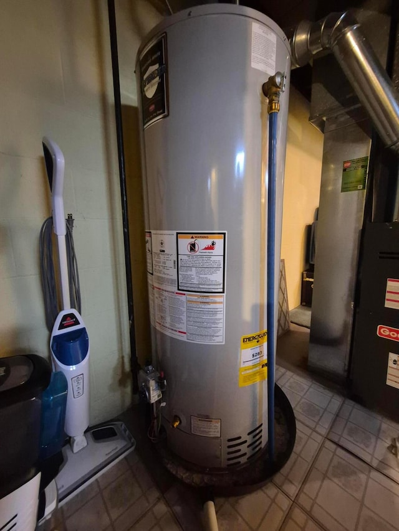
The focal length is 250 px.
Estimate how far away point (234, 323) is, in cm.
80.6
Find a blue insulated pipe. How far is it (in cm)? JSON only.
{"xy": [272, 271], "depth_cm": 79.7}
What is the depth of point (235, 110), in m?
0.711
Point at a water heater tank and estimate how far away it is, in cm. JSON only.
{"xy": [211, 222], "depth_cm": 75.5}
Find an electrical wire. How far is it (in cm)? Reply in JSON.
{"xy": [50, 271], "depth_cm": 93.2}
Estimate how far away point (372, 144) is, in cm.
127.6
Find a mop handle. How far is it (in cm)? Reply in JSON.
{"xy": [58, 211], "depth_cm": 85.2}
